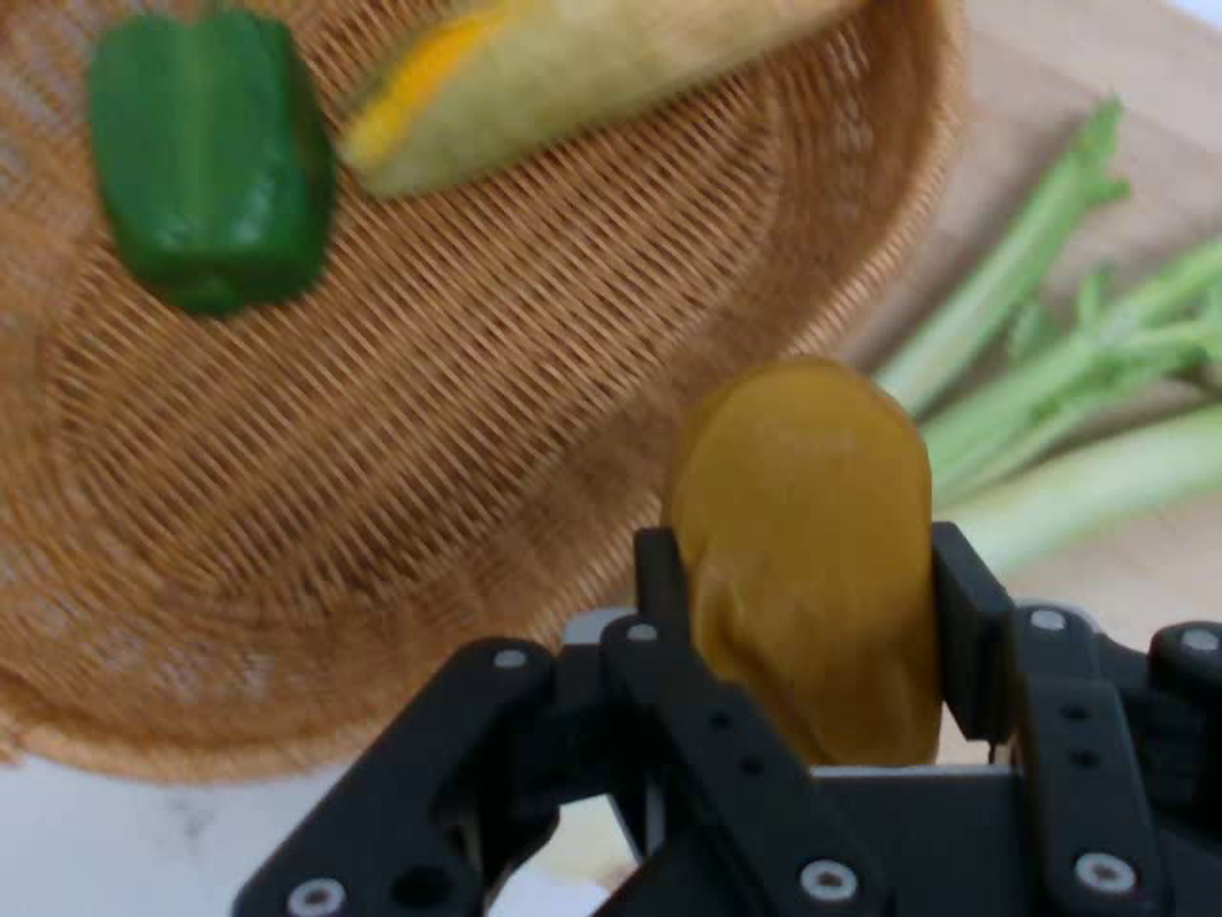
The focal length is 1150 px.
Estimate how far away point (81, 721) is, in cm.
30.6
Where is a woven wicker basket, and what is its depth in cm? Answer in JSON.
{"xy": [264, 511], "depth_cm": 36.3}
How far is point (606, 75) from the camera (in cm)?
34.0
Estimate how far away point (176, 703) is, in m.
0.332
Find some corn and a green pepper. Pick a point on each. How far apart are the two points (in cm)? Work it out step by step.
Corn: at (503, 81), depth ≈ 34.4 cm
Green pepper: at (214, 157), depth ≈ 32.8 cm
Difference across the image ≈ 8.4 cm
Depth difference = 34.4 − 32.8 = 1.6 cm
Total distance = √(difference across the image² + depth difference²) = √(8.4² + 1.6²) = 8.6 cm
